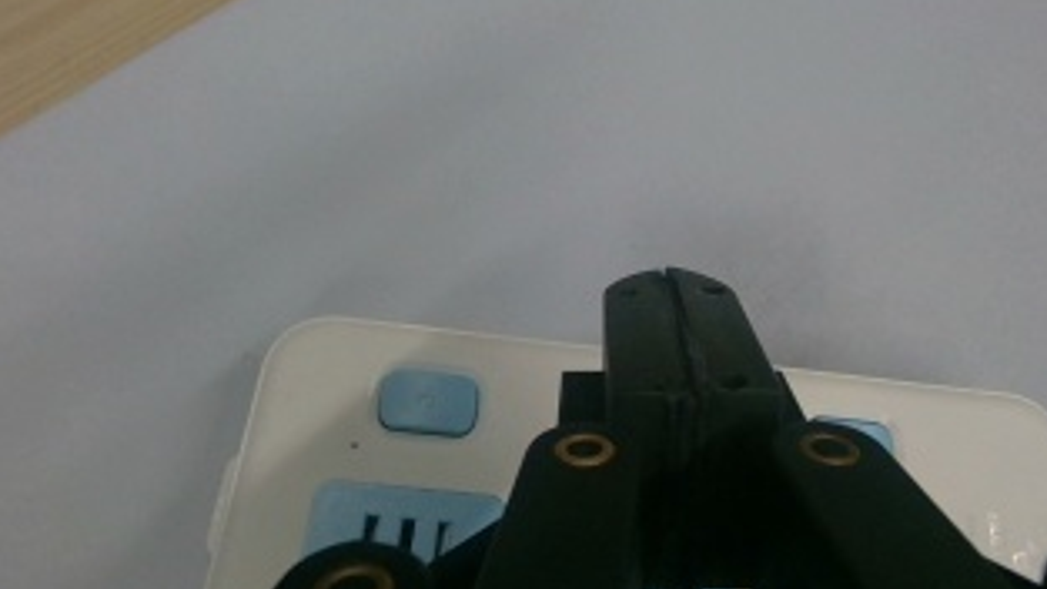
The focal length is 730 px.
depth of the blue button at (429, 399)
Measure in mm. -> 136 mm
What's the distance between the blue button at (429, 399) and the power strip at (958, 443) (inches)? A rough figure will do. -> 4 in
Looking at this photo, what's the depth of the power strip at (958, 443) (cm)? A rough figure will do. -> 15 cm
